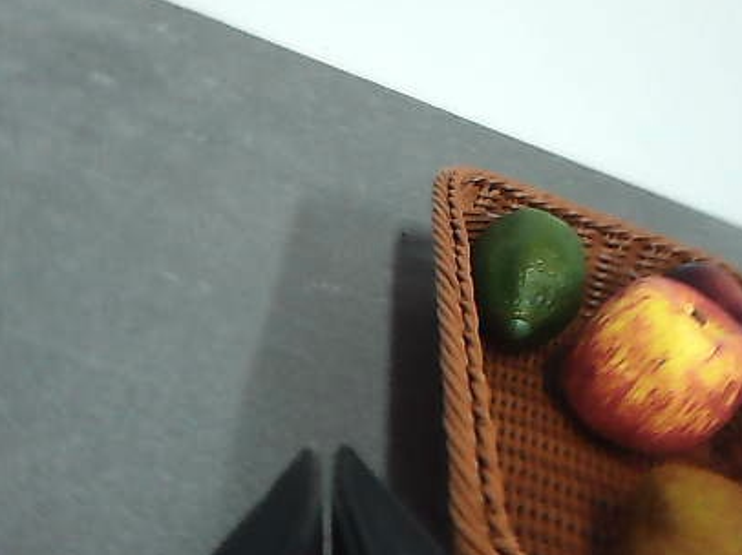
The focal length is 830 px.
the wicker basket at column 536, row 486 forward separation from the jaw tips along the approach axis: 17 centimeters
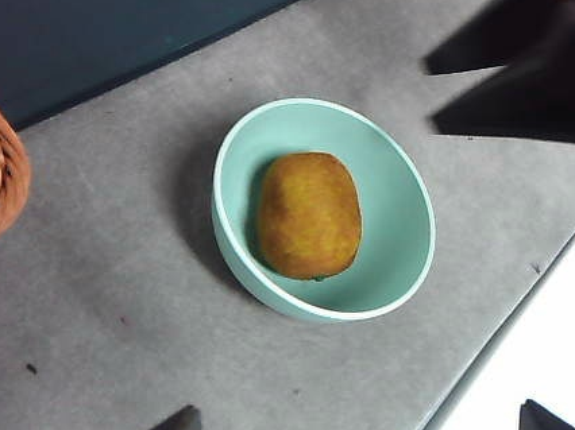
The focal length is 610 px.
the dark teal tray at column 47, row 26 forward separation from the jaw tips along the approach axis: 24 centimeters
